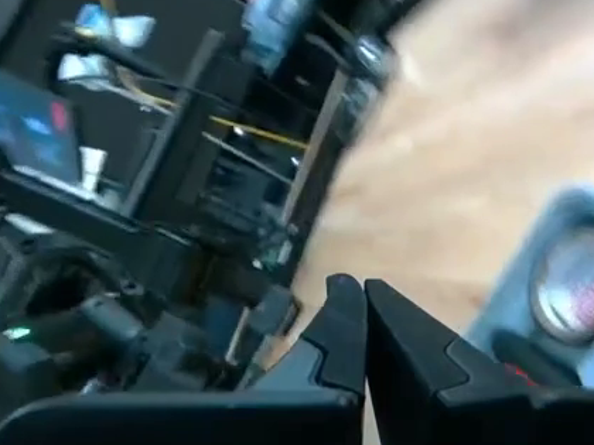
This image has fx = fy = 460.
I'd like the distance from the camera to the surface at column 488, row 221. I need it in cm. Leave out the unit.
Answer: 25.0
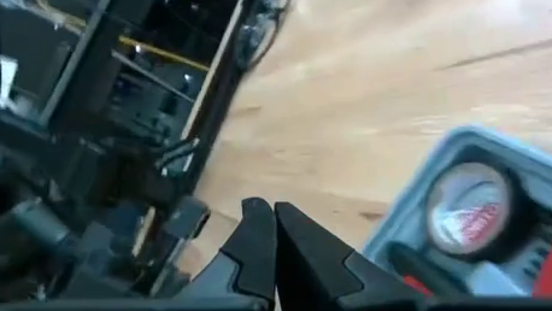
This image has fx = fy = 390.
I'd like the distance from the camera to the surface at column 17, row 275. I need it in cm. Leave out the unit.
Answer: 24.6
